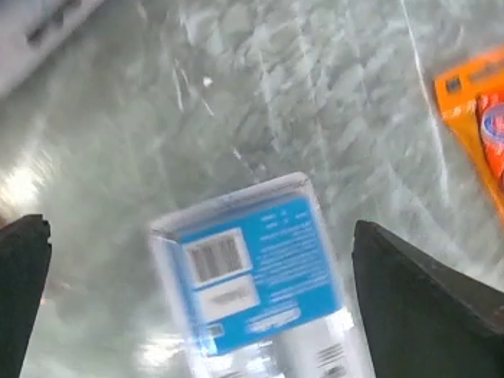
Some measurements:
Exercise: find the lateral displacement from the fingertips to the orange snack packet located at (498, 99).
Looks like 17.7cm to the right.
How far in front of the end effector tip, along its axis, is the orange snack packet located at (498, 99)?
The orange snack packet located at (498, 99) is 17.6cm ahead.
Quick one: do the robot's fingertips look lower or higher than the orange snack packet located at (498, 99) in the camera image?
The robot's fingertips are lower in the camera image.
